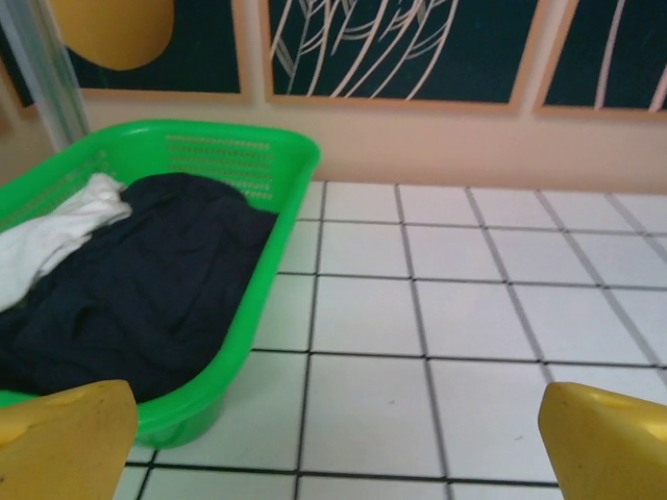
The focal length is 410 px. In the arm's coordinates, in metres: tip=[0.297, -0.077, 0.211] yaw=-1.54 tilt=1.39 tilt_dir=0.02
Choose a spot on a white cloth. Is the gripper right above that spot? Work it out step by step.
White cloth: at (33, 247)
Where the gripper would land: below the image
Offset right in the image ≈ -0.239 m
Offset up in the image ≈ 0.214 m
Image right, in the arm's axes = (cos(yaw), sin(yaw)) = (cos(-1.54), sin(-1.54)) = (0.031, -1.000)
Image up, in the arm's axes = (-sin(yaw), cos(yaw)) = (1.000, 0.031)
Move = offset right * image right + offset up * image up = -0.239 * (0.031, -1.000) + 0.214 * (1.000, 0.031) = (0.207, 0.246) m
Goal = tip + move = (0.297, -0.077) + (0.207, 0.246) = (0.504, 0.169) m
Distance to move = sqrt(0.207^2 + 0.246^2) = 0.322 m
Lined up (within 0.02 m)? 0.322 >= 0.02, so no
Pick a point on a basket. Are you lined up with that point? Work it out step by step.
Basket: at (269, 164)
Where the gripper would land: below the image
Offset right in the image ≈ -0.069 m
Offset up in the image ≈ 0.395 m
Image right, in the arm's axes = (cos(yaw), sin(yaw)) = (cos(-1.54), sin(-1.54)) = (0.031, -1.000)
Image up, in the arm's axes = (-sin(yaw), cos(yaw)) = (1.000, 0.031)
Move = offset right * image right + offset up * image up = -0.069 * (0.031, -1.000) + 0.395 * (1.000, 0.031) = (0.393, 0.081) m
Goal = tip + move = (0.297, -0.077) + (0.393, 0.081) = (0.690, 0.004) m
Distance to move = sqrt(0.393^2 + 0.081^2) = 0.401 m
Lined up (within 0.02 m)? 0.401 >= 0.02, so no
